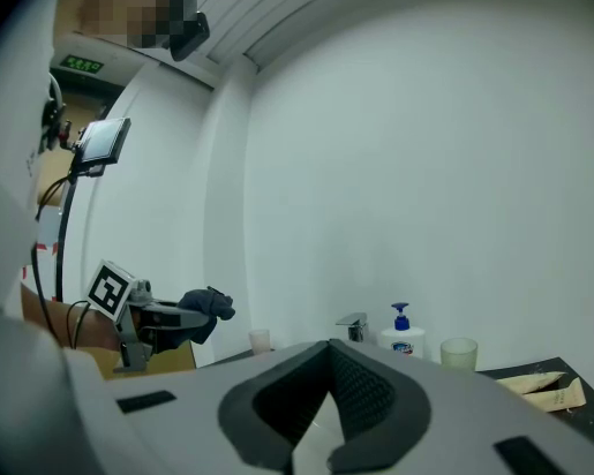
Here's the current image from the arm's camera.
Point x=223, y=239 vs point x=363, y=314: how much deeper into the scene is the first? 0.390 m
depth check: point x=425, y=185 vs point x=326, y=120, which is farther Point x=326, y=120
Say the depth of point x=374, y=271. 0.436 m
Can you tell me which is farther away, point x=337, y=186 or point x=457, y=211? Point x=337, y=186
need distance point x=337, y=186 to point x=223, y=239 0.544 m
Quick check: how far is point x=374, y=271 from point x=457, y=211? 0.268 m
